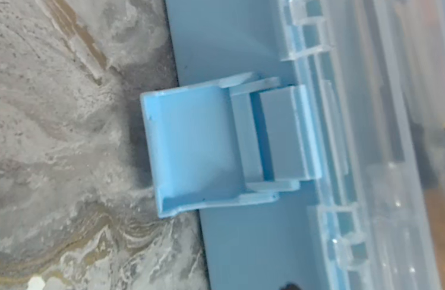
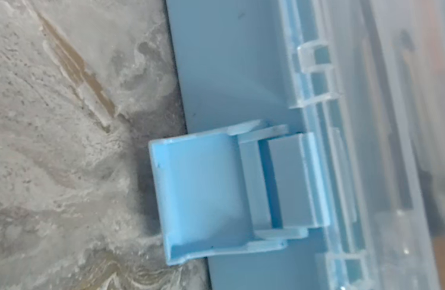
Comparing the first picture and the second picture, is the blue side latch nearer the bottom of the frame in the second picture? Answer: Yes.
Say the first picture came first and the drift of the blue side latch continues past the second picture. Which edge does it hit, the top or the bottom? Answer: The bottom.
